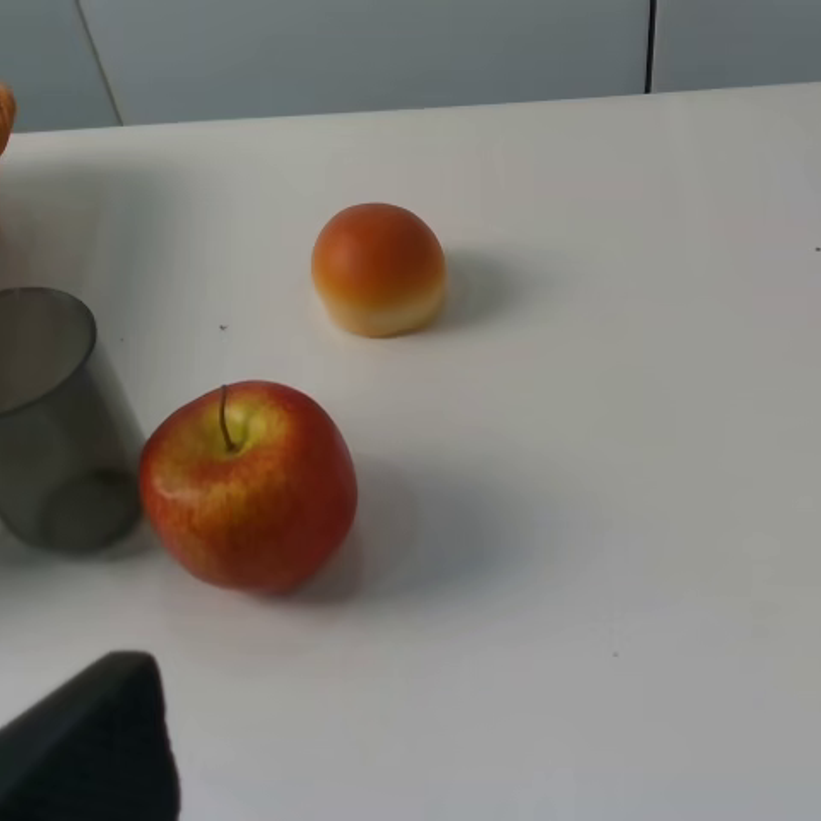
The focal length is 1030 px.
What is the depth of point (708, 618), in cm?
41.3
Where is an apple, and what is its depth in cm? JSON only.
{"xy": [247, 474], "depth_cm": 37.7}
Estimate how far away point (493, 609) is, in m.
0.417
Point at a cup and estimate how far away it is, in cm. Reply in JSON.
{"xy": [60, 426], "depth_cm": 38.3}
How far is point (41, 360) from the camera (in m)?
0.423
